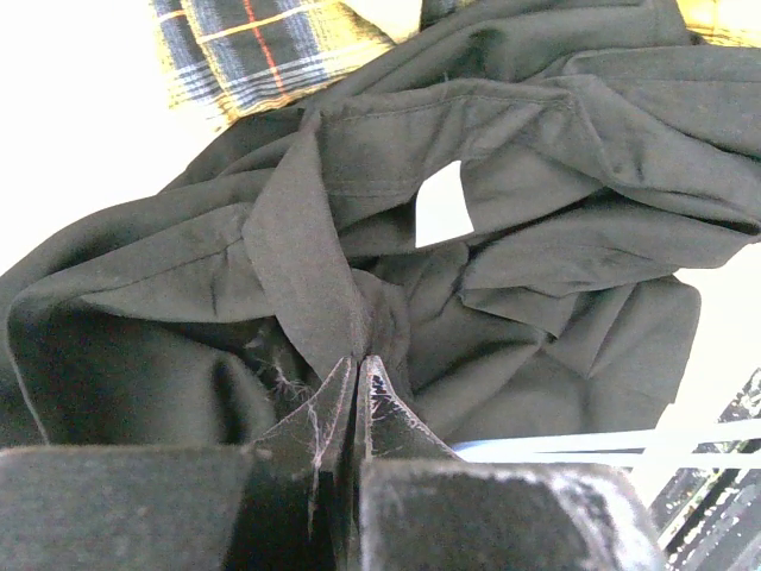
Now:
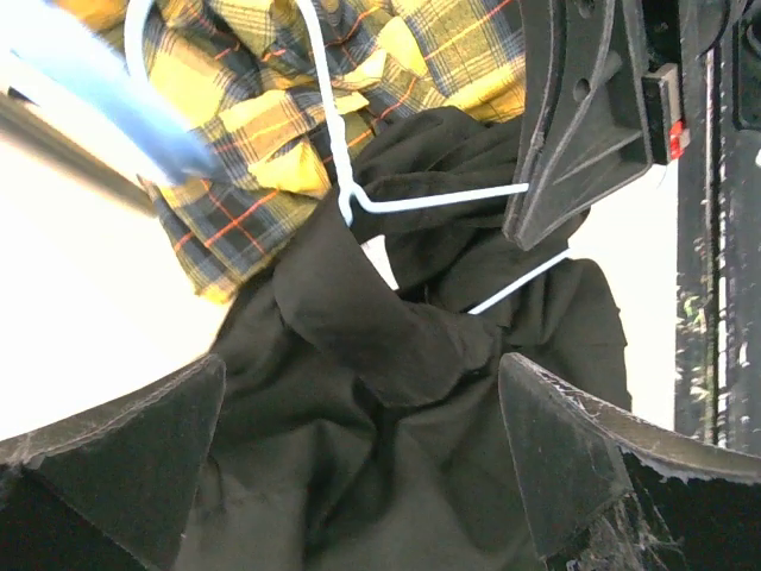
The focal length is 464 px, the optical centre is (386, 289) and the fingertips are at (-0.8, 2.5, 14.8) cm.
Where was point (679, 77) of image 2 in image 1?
out of view
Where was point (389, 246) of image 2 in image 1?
[463, 174]
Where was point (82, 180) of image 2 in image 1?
out of view
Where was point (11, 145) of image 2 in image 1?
out of view
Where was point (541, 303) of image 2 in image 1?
[610, 323]
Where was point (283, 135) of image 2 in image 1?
out of view
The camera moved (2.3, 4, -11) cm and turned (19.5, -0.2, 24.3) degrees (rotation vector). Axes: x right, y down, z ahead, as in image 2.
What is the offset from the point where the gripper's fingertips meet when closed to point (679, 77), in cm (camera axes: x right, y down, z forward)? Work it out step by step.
In image 1: out of view, so can't triangulate
Estimated depth ≈ 21.1 cm
Right of the camera ≈ 13.5 cm
Down from the camera ≈ -9.8 cm
From the fingertips = (right, down, depth) - fingertips = (13.5, -9.8, 21.1) - (-0.8, 2.5, 14.8) = (14.3, -12.3, 6.3) cm
Between the fingers? no
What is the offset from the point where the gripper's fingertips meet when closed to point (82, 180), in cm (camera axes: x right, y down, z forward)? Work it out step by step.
In image 1: out of view, so can't triangulate
Estimated depth ≈ 29.1 cm
Right of the camera ≈ -19.3 cm
Down from the camera ≈ -7.0 cm
From the fingertips = (right, down, depth) - fingertips = (-19.3, -7.0, 29.1) - (-0.8, 2.5, 14.8) = (-18.5, -9.5, 14.3) cm
Between the fingers? no
